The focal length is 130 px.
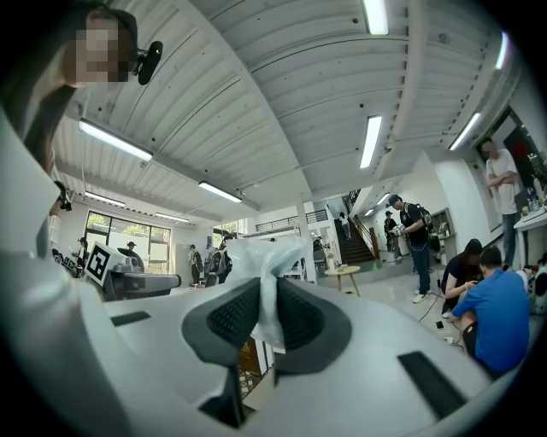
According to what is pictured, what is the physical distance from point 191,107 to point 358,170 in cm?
364.4

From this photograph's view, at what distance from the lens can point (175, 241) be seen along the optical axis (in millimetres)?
4749

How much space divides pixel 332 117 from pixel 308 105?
43.1cm

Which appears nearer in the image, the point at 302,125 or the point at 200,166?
the point at 302,125

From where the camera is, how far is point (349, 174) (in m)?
3.03

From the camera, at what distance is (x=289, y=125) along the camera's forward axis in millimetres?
1692

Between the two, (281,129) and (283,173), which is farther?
(283,173)

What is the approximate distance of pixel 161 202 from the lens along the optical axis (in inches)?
125.26

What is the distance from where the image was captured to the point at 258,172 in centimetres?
273.4

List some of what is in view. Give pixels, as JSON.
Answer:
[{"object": "thin white bag", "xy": [255, 255]}]

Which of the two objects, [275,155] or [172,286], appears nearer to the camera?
[172,286]

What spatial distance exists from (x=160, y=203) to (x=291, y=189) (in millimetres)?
3920

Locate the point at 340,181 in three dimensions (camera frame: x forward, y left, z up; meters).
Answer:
(3.349, -1.947, 0.981)

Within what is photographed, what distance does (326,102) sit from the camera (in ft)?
4.33

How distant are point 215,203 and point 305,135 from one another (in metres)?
3.18

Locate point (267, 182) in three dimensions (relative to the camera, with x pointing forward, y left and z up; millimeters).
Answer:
(3088, 122, 823)

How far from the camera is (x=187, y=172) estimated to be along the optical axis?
219.8 centimetres

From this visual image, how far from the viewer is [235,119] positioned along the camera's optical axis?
59.46 inches
